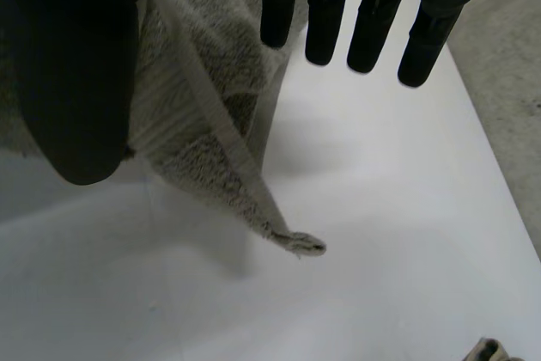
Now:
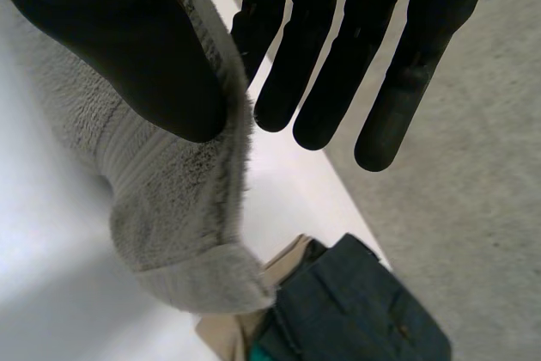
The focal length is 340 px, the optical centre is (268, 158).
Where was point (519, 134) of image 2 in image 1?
out of view
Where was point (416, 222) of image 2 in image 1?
out of view
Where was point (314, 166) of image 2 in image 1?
[501, 216]
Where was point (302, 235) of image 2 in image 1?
[496, 343]
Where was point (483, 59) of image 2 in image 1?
out of view
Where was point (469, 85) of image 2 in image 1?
out of view
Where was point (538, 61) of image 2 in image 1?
out of view
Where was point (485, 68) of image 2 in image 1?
out of view
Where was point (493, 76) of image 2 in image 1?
out of view
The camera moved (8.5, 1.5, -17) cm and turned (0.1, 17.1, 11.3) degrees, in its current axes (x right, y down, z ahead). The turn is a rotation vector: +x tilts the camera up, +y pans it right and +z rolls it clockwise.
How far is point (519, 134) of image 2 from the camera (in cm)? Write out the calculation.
Same point in image 1: out of view, so can't triangulate
Depth ≈ 56.5 cm
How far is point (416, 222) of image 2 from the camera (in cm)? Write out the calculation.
Same point in image 1: out of view, so can't triangulate
Depth ≈ 69.6 cm
